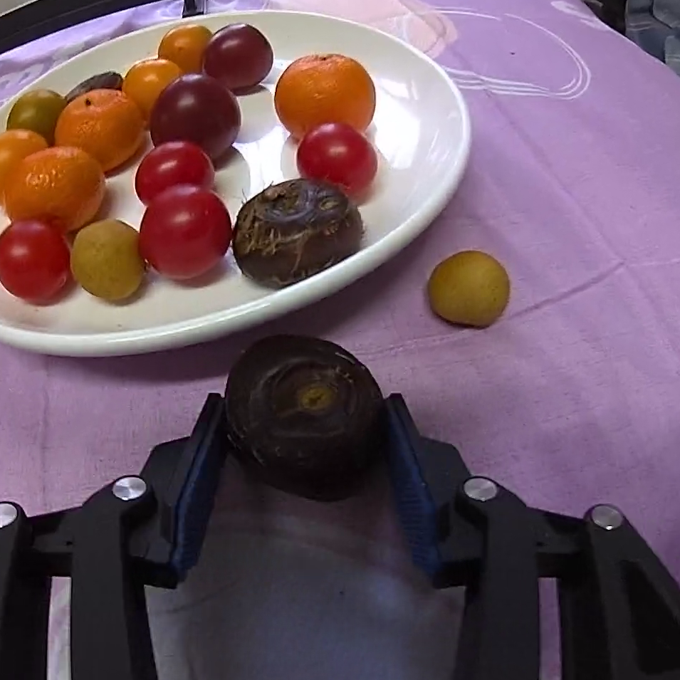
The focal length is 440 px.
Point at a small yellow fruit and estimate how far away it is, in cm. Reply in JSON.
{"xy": [470, 288], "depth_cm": 13.1}
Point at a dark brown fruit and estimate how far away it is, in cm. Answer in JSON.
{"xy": [303, 406], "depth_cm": 10.6}
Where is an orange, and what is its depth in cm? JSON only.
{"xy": [319, 88], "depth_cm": 16.7}
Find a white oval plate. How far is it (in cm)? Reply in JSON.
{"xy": [418, 130], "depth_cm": 18.1}
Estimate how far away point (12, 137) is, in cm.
15.9
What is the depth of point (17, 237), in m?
0.126
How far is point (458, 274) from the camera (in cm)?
13.3
